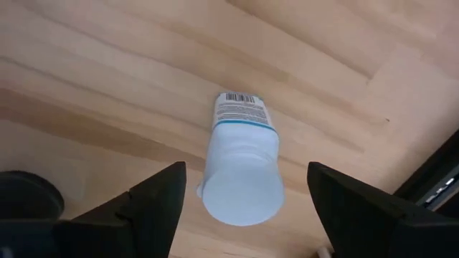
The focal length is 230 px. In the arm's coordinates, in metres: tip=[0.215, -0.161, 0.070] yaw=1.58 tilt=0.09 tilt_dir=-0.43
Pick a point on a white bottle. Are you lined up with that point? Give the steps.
White bottle: pixel (240, 172)
Going straight down, the gripper lands at: (249, 169)
Gap right in the image ≈ -0.004 m
Gap up in the image ≈ 0.004 m
Image right, in the arm's axes = (cos(yaw), sin(yaw)) = (cos(1.58), sin(1.58)) = (-0.009, 1.000)
Image up, in the arm's axes = (-sin(yaw), cos(yaw)) = (-1.000, -0.009)
Move = gap right × image right + gap up × image up = -0.004 × (-0.009, 1.000) + 0.004 × (-1.000, -0.009) = (-0.004, -0.004) m
Goal = tip + move = (0.215, -0.161) + (-0.004, -0.004) = (0.211, -0.165) m
Distance to move = √((-0.004)² + (-0.004)²) = 0.006 m
Lined up (within 0.02 m)? 0.006 < 0.02, so yes
